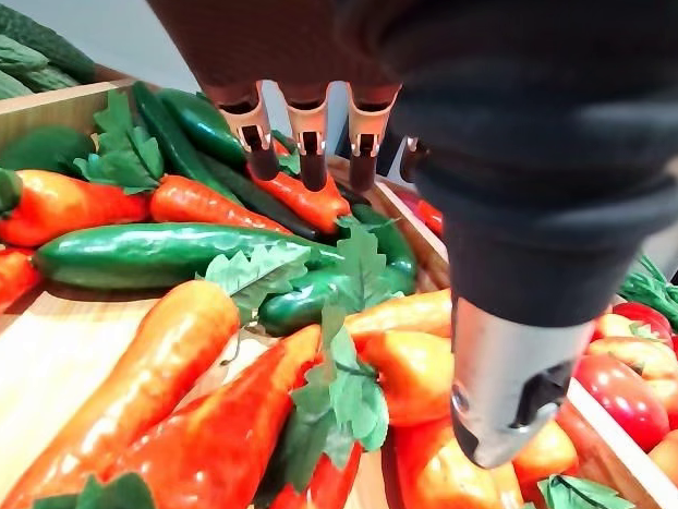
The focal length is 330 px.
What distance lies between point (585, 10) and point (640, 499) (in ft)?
0.622

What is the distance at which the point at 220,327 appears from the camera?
16.7 cm

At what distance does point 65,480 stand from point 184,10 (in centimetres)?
12.9

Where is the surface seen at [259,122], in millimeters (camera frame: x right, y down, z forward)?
(-32, -54, 137)

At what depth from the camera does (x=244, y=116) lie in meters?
0.128

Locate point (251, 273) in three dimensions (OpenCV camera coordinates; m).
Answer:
(-0.055, 0.012, 0.208)

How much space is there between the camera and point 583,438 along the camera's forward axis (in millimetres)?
156

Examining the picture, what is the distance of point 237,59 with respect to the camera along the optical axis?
0.255 feet

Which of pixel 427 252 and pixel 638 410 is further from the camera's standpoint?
pixel 427 252

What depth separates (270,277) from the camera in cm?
21.2

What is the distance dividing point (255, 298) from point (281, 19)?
0.167 m

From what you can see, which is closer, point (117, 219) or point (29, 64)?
point (117, 219)

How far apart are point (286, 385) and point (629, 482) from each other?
15.6 centimetres

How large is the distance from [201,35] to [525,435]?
0.378ft

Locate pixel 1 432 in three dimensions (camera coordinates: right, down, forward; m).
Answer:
(-0.128, 0.068, 0.123)

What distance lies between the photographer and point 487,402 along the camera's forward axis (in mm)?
73

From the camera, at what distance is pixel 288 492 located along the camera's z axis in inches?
4.08

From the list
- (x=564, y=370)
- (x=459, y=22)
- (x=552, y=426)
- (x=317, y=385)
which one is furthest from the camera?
(x=552, y=426)

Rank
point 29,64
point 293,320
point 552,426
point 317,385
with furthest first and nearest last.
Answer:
point 29,64
point 293,320
point 552,426
point 317,385

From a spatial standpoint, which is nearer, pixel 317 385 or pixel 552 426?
pixel 317 385

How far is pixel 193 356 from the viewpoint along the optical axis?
0.149 meters

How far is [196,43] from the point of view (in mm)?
73

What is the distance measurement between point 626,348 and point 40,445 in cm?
37.9
